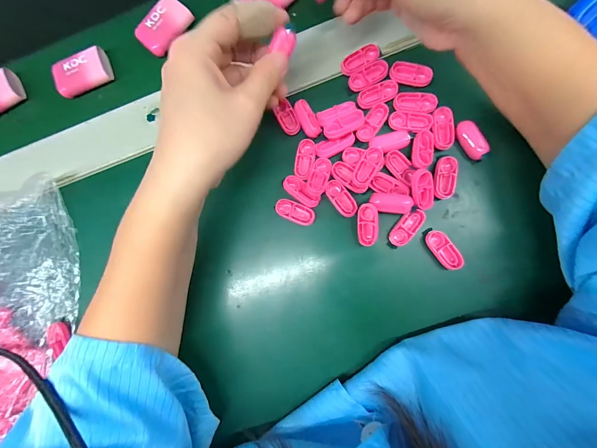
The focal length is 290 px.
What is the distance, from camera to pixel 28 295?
0.840ft

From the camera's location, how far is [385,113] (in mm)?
242

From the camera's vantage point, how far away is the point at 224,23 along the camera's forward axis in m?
0.171

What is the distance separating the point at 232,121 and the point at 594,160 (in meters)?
0.217

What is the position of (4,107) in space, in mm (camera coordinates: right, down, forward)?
(-281, -112, 278)

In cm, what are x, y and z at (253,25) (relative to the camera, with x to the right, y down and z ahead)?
(-2.9, -12.6, 18.5)

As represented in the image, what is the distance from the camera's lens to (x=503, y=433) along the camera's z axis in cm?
16.3

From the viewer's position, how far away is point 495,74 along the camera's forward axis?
19.4 centimetres

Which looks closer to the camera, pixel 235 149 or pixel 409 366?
pixel 235 149

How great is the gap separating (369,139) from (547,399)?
20.3cm

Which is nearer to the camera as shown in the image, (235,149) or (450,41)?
(235,149)

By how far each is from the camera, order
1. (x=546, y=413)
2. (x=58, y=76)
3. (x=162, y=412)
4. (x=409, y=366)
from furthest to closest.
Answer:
(x=58, y=76) → (x=409, y=366) → (x=162, y=412) → (x=546, y=413)

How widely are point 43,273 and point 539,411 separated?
37.9 cm

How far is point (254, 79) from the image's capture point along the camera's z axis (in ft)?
0.592

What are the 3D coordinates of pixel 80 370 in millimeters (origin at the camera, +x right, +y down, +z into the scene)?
(-126, 85, 168)

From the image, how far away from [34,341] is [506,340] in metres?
0.370

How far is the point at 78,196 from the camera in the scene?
0.272 metres

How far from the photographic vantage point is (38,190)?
0.803ft

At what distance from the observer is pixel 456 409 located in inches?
7.00

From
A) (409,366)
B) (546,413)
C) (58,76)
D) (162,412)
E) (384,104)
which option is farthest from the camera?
(58,76)

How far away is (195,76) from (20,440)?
254 millimetres

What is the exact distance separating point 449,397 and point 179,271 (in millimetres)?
192

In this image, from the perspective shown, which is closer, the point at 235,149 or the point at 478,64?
the point at 235,149
